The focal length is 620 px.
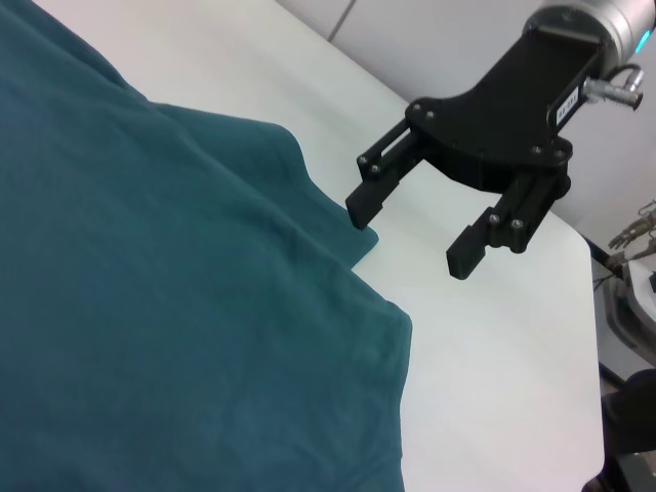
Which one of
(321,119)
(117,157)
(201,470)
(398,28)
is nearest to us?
(201,470)

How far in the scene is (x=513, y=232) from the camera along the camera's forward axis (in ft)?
0.91

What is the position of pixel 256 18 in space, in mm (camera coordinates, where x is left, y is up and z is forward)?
(71, 256, 696)

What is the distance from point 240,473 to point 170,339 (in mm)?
77

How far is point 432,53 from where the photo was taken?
0.74m

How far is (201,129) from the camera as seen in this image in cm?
46.8

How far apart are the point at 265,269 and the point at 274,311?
0.110ft

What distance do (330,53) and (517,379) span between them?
448 millimetres

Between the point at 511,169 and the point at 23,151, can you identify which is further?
the point at 23,151

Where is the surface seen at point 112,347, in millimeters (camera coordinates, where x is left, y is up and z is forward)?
(100, -47, 303)

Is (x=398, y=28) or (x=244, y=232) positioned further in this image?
(x=398, y=28)

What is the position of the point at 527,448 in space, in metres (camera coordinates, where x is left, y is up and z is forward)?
(-0.137, -0.132, 0.419)

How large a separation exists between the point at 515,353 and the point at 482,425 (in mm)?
102

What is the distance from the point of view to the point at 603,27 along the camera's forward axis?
33.0 centimetres

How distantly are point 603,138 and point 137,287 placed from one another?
1.928ft

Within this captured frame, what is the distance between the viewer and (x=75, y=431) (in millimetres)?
266

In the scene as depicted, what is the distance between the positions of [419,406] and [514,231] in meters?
0.16

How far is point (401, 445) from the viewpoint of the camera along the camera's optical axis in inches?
14.10

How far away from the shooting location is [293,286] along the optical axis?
402 mm

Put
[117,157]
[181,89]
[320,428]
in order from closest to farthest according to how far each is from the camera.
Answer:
[320,428] < [117,157] < [181,89]

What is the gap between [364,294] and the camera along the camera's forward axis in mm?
431

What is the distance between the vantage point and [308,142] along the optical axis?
1.830ft
